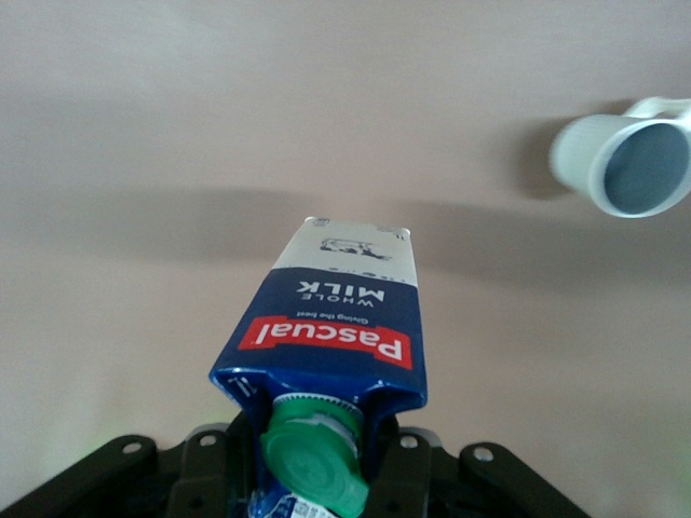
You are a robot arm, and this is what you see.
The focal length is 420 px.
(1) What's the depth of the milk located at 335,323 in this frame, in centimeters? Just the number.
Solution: 13.8
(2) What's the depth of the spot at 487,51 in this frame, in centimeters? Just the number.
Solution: 40.0
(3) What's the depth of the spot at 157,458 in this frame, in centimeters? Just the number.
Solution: 11.0
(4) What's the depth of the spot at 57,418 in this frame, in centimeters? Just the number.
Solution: 61.6
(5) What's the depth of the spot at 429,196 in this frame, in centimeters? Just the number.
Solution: 46.0
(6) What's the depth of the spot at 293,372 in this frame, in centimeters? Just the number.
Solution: 11.6
